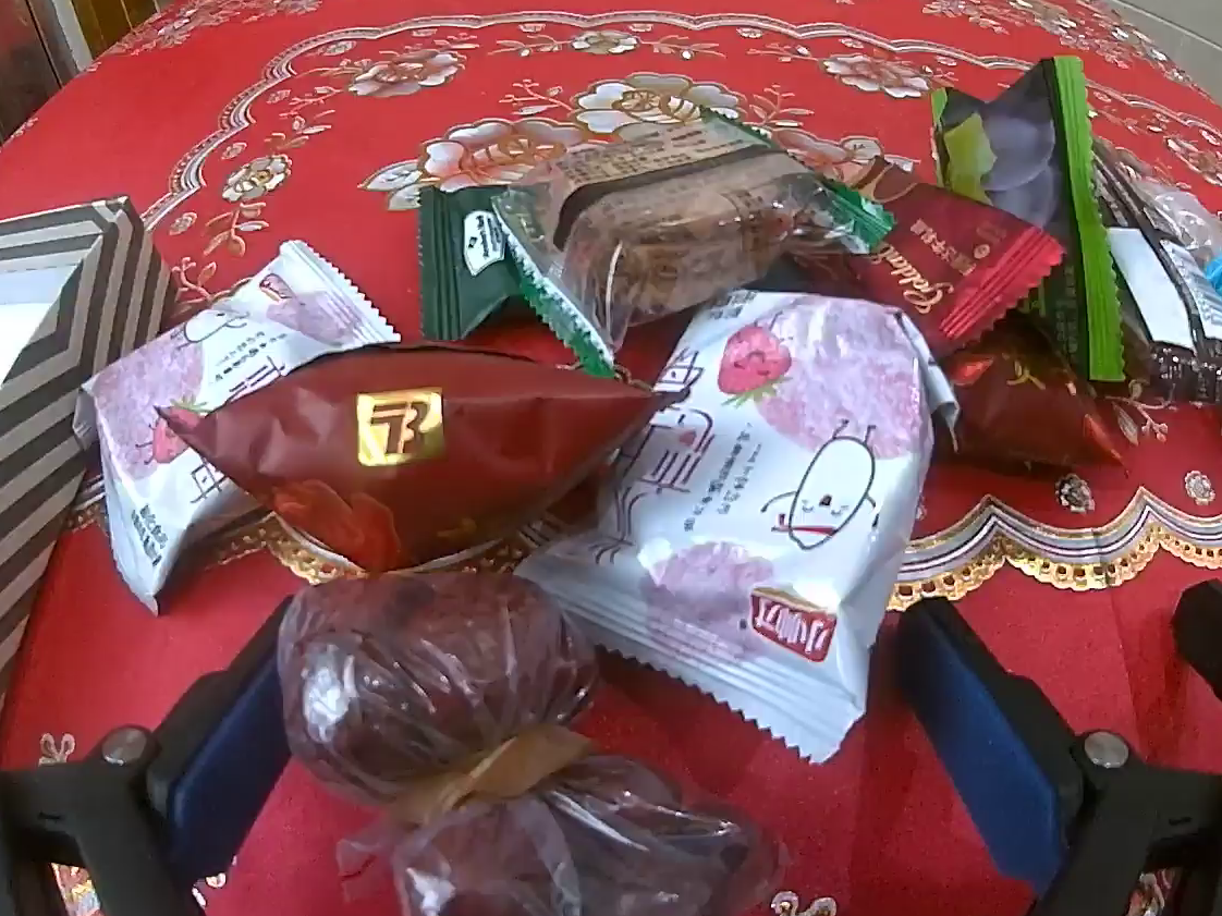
Question: To reach the white strawberry packet near (766, 489), does the maroon packet near (406, 446) need to go left or right, judging by the image?
Answer: right

Question: Would a finger opening of 3 in be wide enough for the maroon packet near (406, 446)? Reply YES or NO.
Answer: YES

